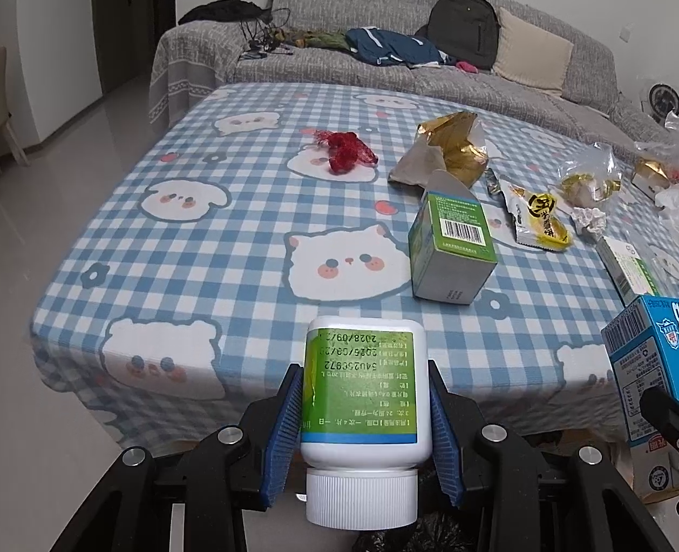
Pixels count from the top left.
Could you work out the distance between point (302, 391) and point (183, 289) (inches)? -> 6.8in
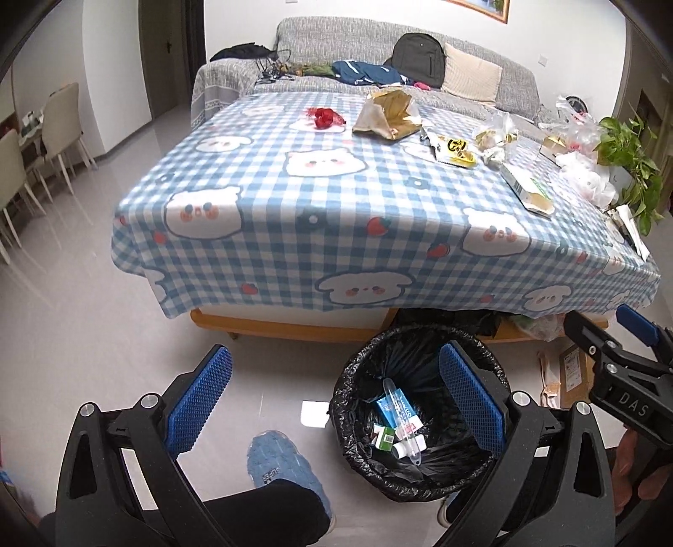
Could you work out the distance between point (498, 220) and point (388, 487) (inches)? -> 14.1in
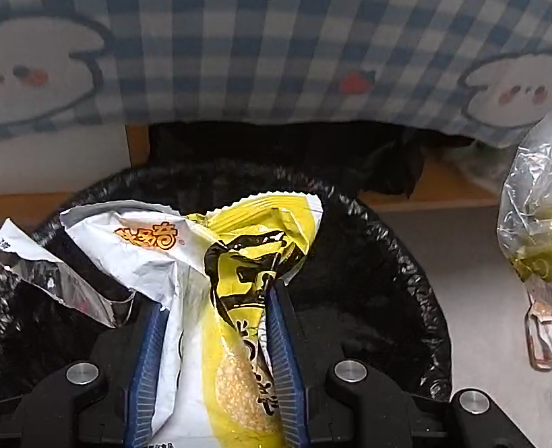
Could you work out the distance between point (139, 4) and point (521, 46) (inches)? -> 8.7in
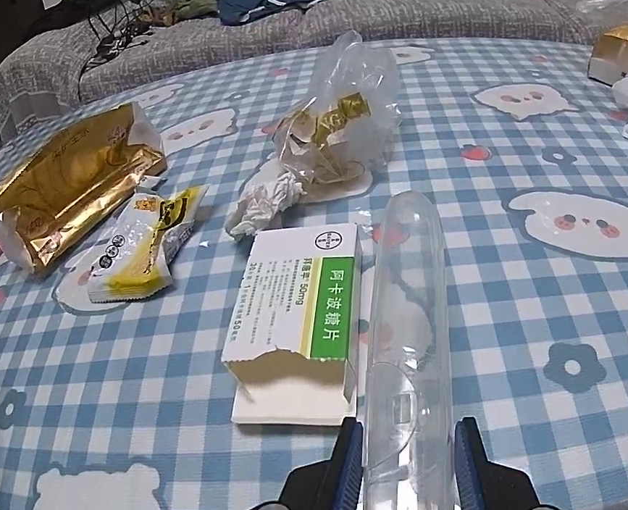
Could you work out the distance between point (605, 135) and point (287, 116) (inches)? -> 11.0in
